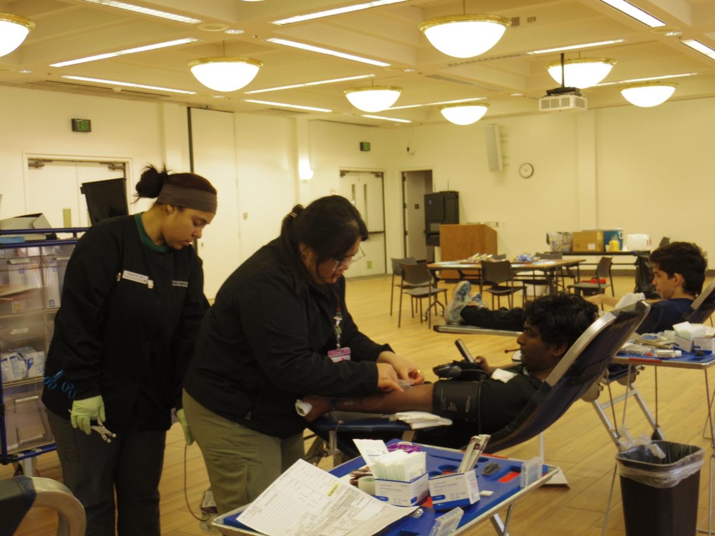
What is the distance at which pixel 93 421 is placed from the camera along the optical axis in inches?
98.8

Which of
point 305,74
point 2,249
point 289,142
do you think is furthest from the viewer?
point 289,142

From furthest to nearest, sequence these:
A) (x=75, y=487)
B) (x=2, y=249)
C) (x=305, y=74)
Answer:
1. (x=305, y=74)
2. (x=2, y=249)
3. (x=75, y=487)

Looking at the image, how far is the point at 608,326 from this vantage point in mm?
2436

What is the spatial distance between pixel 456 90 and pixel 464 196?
3.99 meters

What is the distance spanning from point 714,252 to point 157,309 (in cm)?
1266

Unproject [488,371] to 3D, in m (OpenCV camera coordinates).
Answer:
(0.50, 0.40, 2.90)

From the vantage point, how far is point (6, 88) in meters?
9.60

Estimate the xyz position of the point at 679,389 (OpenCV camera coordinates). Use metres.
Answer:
(2.54, 0.96, 6.00)

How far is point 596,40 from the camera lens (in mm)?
7910

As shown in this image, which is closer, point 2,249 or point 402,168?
point 2,249

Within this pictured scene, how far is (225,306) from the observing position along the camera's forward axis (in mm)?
2207

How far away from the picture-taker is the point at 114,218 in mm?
2637

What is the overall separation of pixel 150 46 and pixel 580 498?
5.96m

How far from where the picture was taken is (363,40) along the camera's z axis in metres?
8.09

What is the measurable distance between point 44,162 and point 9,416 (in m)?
6.85

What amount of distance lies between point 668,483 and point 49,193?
930 cm

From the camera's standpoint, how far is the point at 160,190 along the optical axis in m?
2.58

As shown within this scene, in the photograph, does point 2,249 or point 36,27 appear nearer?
point 2,249

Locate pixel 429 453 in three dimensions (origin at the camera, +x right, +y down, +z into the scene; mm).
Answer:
(202, 519, 2131)

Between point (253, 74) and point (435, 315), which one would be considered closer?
point (253, 74)

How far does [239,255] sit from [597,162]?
6.82 meters

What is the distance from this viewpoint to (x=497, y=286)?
31.9 ft
